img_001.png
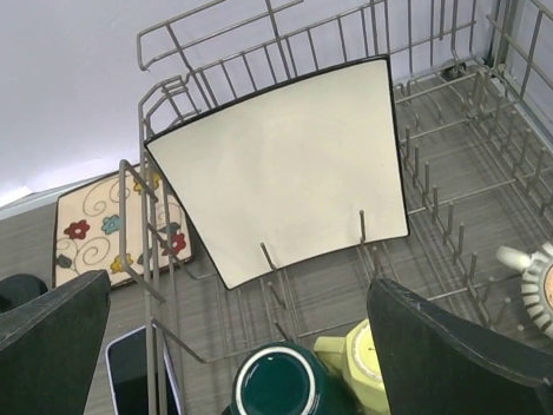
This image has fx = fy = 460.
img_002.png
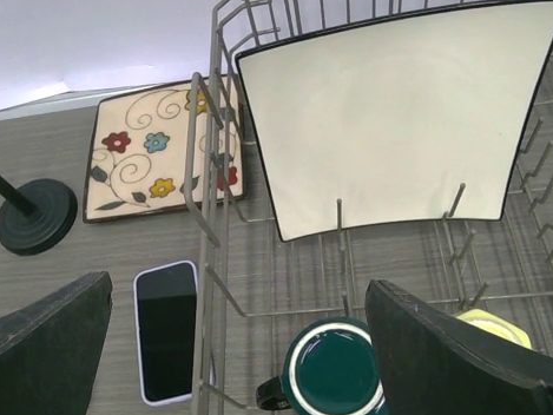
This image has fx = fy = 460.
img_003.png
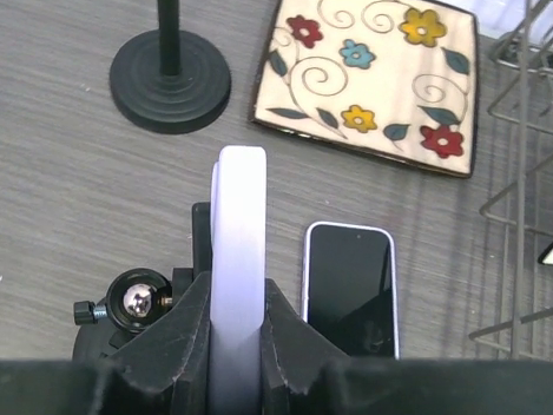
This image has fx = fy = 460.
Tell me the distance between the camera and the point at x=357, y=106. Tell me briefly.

44.8 centimeters.

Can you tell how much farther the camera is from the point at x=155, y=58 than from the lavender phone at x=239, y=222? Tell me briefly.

31.3 centimeters farther.

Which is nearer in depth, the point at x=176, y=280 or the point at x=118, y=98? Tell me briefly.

The nearer one is the point at x=176, y=280.

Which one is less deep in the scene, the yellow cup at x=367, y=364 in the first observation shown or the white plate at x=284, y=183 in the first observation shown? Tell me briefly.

The yellow cup, by the look of it.

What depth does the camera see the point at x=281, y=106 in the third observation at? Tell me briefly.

The depth is 42.8 centimeters.

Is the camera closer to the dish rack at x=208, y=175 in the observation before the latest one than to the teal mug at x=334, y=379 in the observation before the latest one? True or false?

False

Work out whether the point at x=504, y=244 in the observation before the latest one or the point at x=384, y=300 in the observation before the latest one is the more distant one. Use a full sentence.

The point at x=504, y=244 in the observation before the latest one lies farther out.

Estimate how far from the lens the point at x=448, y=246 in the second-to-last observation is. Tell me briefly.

49.3 centimeters or so.

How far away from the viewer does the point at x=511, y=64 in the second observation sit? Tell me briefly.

About 33.7 centimeters.

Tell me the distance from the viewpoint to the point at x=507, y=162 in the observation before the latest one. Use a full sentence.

The camera is 40.8 centimeters from the point at x=507, y=162 in the observation before the latest one.

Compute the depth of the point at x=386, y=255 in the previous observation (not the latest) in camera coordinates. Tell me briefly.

It's 49.9 centimeters away.

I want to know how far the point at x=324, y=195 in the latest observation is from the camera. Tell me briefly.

41.4 centimeters from the camera.

